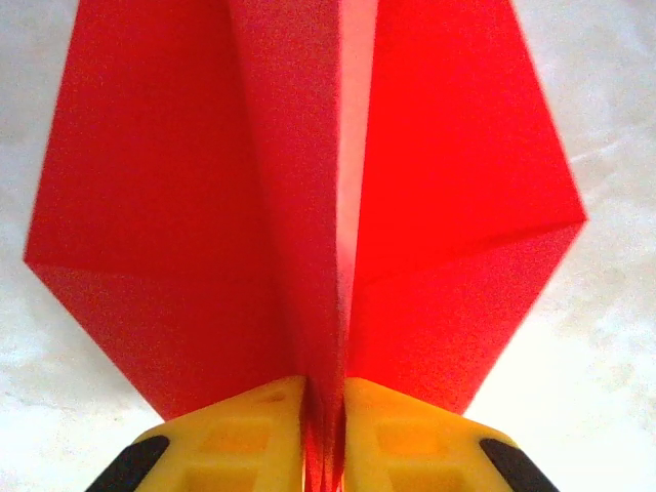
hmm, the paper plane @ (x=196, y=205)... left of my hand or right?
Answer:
Left.
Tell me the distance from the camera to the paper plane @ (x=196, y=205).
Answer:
9.6 centimeters.
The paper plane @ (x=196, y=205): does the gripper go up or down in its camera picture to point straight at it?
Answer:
Up.
